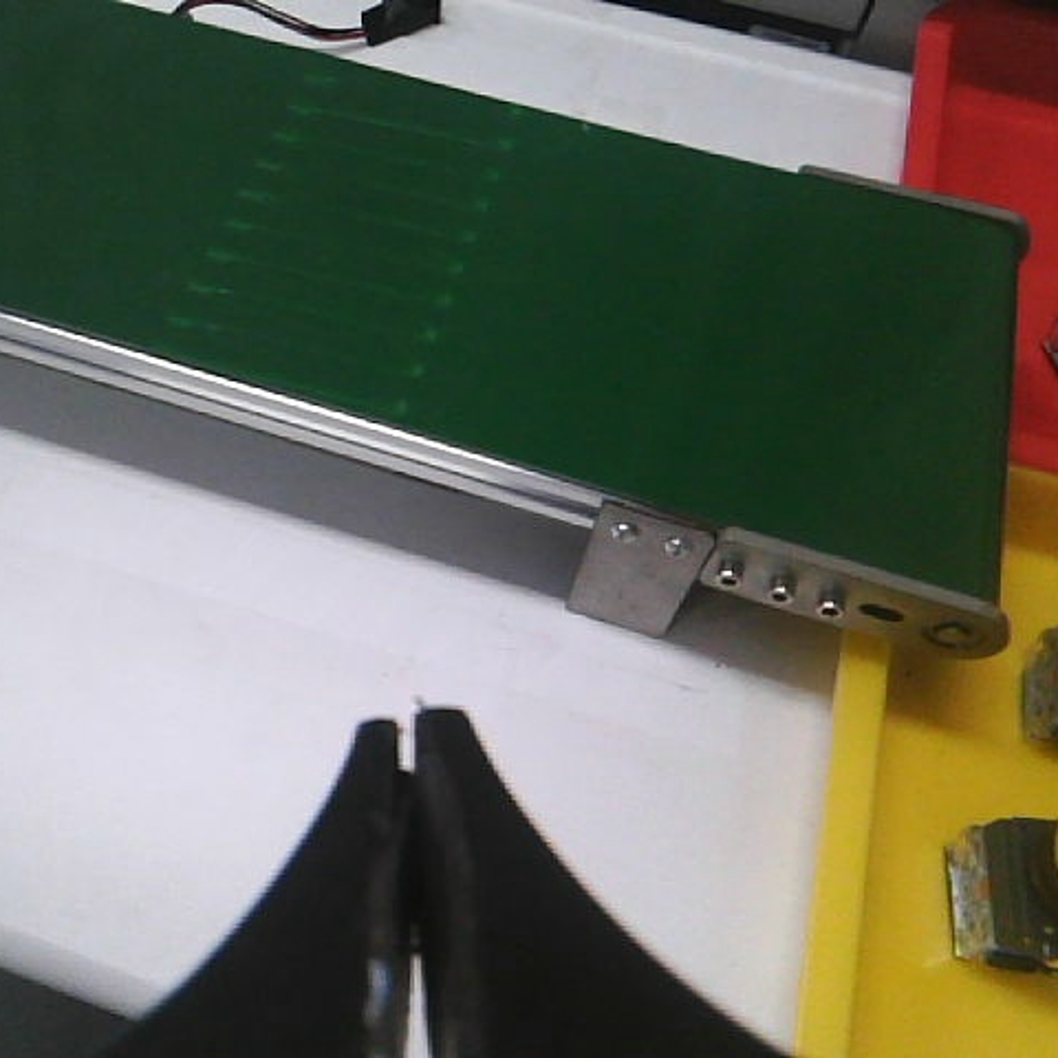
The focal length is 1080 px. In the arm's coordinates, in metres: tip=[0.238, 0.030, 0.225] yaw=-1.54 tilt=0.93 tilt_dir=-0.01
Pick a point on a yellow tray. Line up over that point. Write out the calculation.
Yellow tray: pixel (931, 754)
Spot straight below the gripper: (393, 1052)
Gap right in the image ~ 0.171 m
Gap up in the image ~ 0.083 m
Image right, in the arm's axes = (cos(yaw), sin(yaw)) = (cos(-1.54), sin(-1.54)) = (0.031, -1.000)
Image up, in the arm's axes = (-sin(yaw), cos(yaw)) = (1.000, 0.031)
Move = gap right * image right + gap up * image up = 0.171 * (0.031, -1.000) + 0.083 * (1.000, 0.031) = (0.088, -0.168) m
Target = tip + move = (0.238, 0.030) + (0.088, -0.168) = (0.326, -0.138) m
Length of the move = sqrt(0.088**2 + (-0.168)**2) = 0.190 m
Lined up before moving (within 0.02 m)? 0.190 >= 0.02, so no
